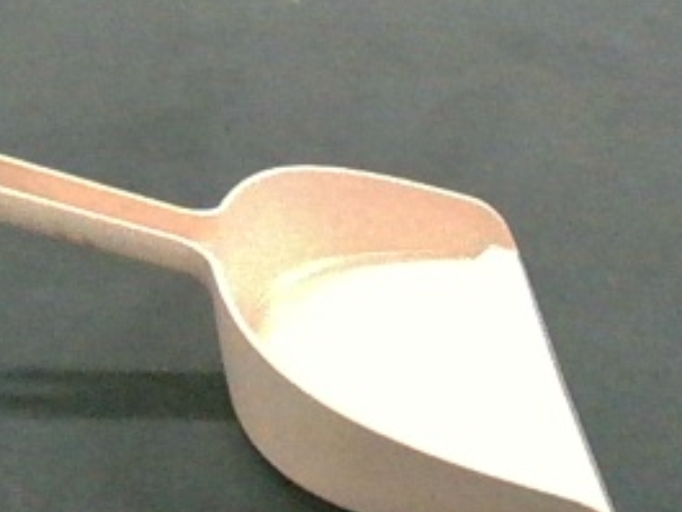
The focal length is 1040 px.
Input: Give a pixel on the cream dustpan-shaped tray, and its distance along the optical axis in cm.
Output: (392, 351), 48.9 cm
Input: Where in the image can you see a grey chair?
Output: not in the image
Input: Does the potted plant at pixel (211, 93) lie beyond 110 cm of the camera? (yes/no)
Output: not in view
